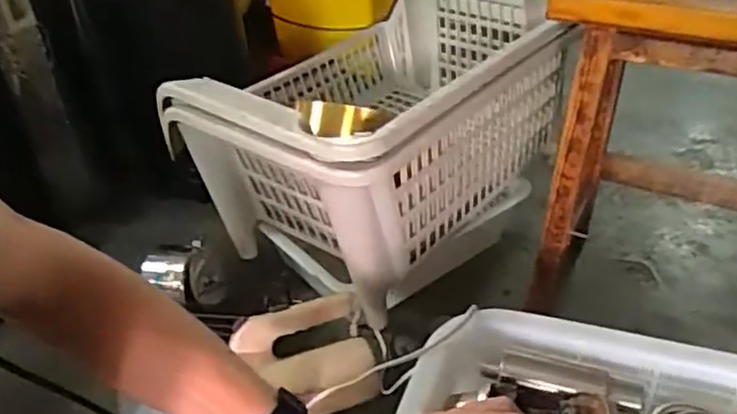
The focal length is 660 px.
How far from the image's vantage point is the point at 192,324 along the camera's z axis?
47.2 centimetres

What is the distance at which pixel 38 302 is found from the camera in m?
0.435

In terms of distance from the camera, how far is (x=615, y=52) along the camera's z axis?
0.647 m

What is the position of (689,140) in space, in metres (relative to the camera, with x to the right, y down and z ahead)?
(0.601, -0.125, 1.201)

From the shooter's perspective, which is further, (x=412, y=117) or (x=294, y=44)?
(x=294, y=44)

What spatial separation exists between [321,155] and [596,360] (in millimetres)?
317

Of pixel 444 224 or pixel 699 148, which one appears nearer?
pixel 444 224

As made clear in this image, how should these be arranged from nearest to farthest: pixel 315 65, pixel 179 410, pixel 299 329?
pixel 179 410
pixel 299 329
pixel 315 65

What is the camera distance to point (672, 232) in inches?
39.07

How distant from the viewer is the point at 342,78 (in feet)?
3.580

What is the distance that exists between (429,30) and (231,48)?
0.322 meters

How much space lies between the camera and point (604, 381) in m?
0.564

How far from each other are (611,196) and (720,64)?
19.95 inches

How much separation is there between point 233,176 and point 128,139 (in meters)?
0.429

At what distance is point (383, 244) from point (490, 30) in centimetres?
47.6

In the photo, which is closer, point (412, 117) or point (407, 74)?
point (412, 117)

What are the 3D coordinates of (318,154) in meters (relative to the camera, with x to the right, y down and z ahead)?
(-0.047, -0.051, 0.642)

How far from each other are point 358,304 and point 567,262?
0.376 meters

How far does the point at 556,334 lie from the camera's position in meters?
0.598

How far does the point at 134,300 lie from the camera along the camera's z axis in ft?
1.476

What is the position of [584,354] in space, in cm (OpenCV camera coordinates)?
(19.4, 13.2, 58.5)

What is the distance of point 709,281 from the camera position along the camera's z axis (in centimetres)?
91.5

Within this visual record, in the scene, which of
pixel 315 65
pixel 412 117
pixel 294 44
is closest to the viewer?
pixel 412 117
